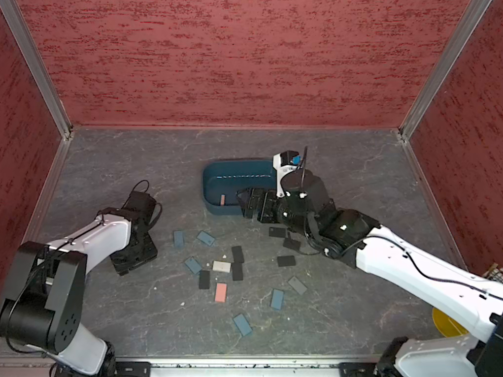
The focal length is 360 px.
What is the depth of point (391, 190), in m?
1.082
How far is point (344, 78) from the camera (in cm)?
110.4
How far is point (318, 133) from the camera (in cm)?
123.3
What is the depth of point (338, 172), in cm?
112.1
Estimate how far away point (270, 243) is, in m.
0.966
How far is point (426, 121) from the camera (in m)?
1.173
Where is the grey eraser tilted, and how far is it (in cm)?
(293, 282), 89.1 cm
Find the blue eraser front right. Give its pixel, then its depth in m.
(278, 296), 0.866 m
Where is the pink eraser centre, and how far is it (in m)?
(221, 288), 0.881 m
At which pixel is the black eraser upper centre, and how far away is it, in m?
(237, 251), 0.948 m
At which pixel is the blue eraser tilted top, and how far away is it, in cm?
(205, 237), 96.9 cm
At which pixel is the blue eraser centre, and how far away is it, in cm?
(193, 266), 91.7 cm
